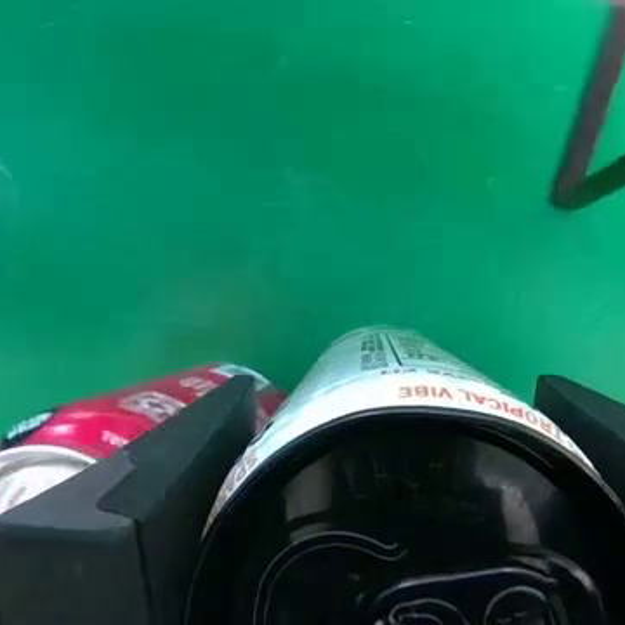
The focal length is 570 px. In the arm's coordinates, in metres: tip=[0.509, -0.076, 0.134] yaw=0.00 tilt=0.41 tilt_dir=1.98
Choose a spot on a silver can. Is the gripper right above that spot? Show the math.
Silver can: pixel (394, 391)
Spot straight below the gripper: (414, 409)
Gap right in the image ≈ 0.000 m
Gap up in the image ≈ 0.008 m
Image right, in the arm's axes = (cos(yaw), sin(yaw)) = (cos(0.00), sin(0.00)) = (1.000, 0.000)
Image up, in the arm's axes = (-sin(yaw), cos(yaw)) = (0.000, 1.000)
Move = gap right × image right + gap up × image up = 0.000 × (1.000, 0.000) + 0.008 × (0.000, 1.000) = (0.000, 0.008) m
Target = tip + move = (0.509, -0.076) + (0.000, 0.008) = (0.509, -0.068) m
Length of the move = √(0.000² + 0.008²) = 0.008 m
Lined up (within 0.02 m)? 0.008 < 0.02, so yes
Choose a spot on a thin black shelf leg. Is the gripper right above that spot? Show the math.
Thin black shelf leg: pixel (594, 120)
Spot straight below the gripper: (414, 409)
Gap right in the image ≈ 0.069 m
Gap up in the image ≈ 0.107 m
Image right, in the arm's axes = (cos(yaw), sin(yaw)) = (cos(0.00), sin(0.00)) = (1.000, 0.000)
Image up, in the arm's axes = (-sin(yaw), cos(yaw)) = (0.000, 1.000)
Move = gap right × image right + gap up × image up = 0.069 × (1.000, 0.000) + 0.107 × (0.000, 1.000) = (0.069, 0.107) m
Target = tip + move = (0.509, -0.076) + (0.069, 0.107) = (0.578, 0.031) m
Length of the move = √(0.069² + 0.107²) = 0.127 m
Lined up (within 0.02 m)? 0.127 ≥ 0.02, so no
